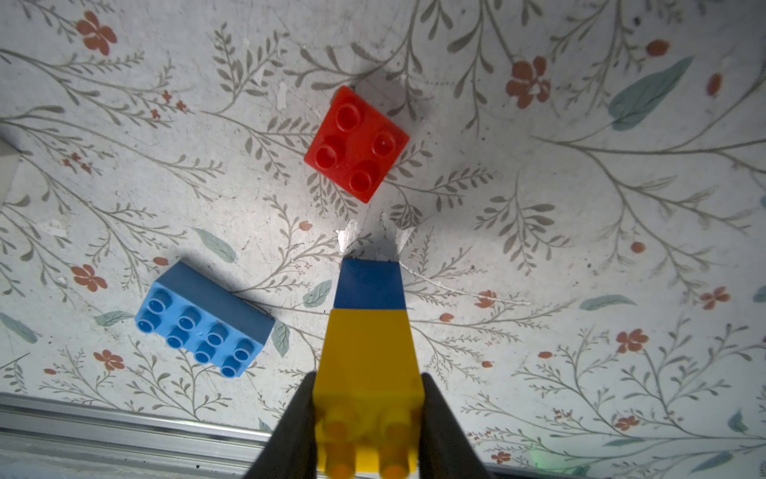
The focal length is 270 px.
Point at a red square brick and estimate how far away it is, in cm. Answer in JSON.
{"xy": [356, 143], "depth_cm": 10.7}
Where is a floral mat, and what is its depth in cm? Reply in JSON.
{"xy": [581, 166], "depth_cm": 12.7}
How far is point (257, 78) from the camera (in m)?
0.115
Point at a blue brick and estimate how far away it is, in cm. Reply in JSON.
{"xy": [369, 284], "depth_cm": 12.8}
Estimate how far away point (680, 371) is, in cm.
17.6
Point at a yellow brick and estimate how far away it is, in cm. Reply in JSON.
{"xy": [367, 348], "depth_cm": 9.0}
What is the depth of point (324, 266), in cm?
15.1
